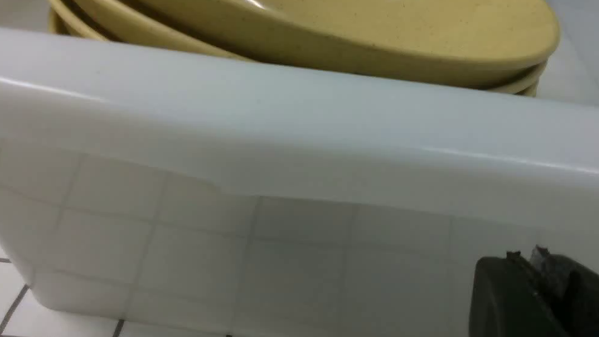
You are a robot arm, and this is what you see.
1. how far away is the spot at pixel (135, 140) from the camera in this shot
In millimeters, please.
approx. 115 mm
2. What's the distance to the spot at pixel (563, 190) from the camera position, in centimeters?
approx. 11.2 cm
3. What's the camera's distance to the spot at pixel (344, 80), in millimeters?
approx. 129 mm
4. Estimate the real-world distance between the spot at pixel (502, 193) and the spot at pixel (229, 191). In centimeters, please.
approx. 5.8 cm
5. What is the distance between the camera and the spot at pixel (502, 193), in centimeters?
approx. 11.4 cm
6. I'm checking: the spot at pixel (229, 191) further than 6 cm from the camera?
yep
